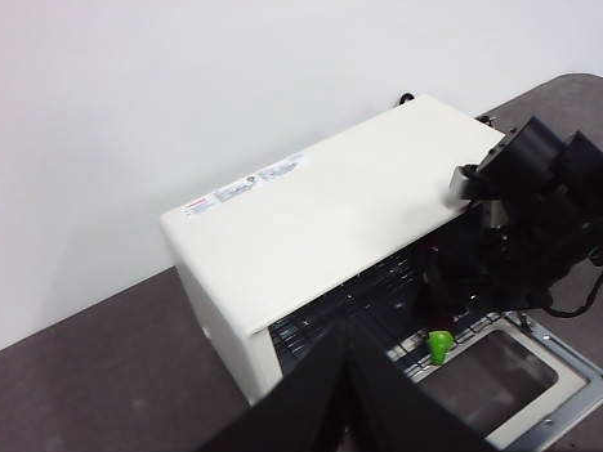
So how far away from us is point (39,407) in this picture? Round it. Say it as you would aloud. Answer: Seventy-three centimetres.
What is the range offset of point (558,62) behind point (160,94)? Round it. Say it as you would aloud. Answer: Thirty-six centimetres.
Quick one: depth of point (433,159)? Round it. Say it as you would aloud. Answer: Sixty-one centimetres.
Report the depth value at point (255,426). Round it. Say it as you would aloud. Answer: Nine centimetres.
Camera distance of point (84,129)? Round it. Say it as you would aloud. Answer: Seventy-one centimetres.
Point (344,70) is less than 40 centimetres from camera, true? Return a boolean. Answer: False
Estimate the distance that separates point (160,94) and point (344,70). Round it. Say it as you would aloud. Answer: Twenty-seven centimetres.
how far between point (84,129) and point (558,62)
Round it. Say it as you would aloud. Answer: Eighty-six centimetres.
